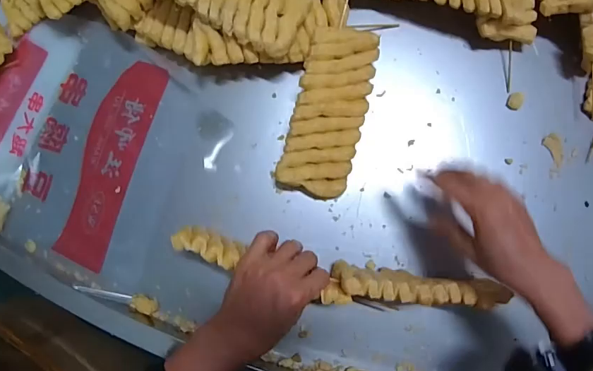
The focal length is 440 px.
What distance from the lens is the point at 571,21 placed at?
17.98 inches

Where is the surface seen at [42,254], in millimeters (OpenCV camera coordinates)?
(-311, 91, 465)

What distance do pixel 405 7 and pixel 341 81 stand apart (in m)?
0.138

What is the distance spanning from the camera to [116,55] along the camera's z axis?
1.574 feet

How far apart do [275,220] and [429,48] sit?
0.258 m

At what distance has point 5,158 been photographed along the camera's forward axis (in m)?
0.473

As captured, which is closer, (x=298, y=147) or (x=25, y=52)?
(x=298, y=147)

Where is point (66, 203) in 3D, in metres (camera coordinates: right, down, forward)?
(-0.280, 0.027, 0.478)

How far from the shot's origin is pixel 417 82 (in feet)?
1.508

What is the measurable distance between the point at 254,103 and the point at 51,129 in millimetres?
265

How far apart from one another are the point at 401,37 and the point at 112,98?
34.7 centimetres

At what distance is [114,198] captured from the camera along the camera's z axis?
1.526ft

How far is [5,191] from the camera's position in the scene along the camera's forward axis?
0.466 metres

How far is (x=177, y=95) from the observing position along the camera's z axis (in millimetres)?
467

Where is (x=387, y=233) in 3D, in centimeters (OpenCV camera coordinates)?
(9.5, 5.1, 45.2)

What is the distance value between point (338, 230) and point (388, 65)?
7.45 inches

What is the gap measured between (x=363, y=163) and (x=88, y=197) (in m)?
0.317

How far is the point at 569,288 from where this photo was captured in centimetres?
29.3

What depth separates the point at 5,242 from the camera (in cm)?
45.9
